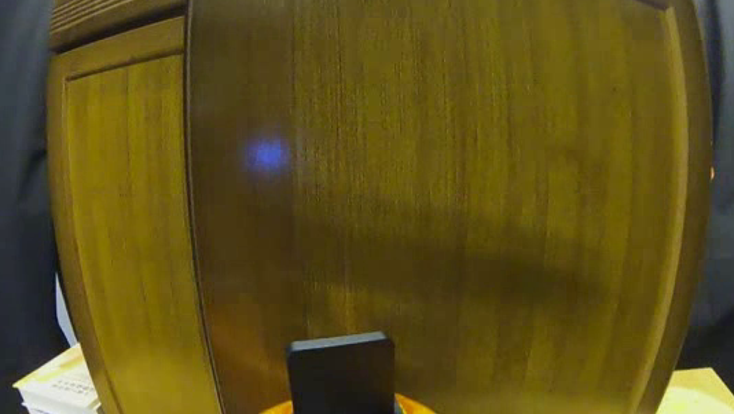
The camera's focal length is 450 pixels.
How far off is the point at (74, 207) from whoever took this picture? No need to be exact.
The depth is 0.35 m.
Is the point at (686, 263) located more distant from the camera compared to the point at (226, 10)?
yep
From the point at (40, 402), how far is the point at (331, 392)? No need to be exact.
Estimated: 0.67 m.
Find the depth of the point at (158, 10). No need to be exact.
About 0.29 m.
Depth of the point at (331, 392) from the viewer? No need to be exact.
0.11 m.
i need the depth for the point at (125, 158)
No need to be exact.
0.32 m.
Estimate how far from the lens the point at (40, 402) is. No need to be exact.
It's about 0.48 m away.
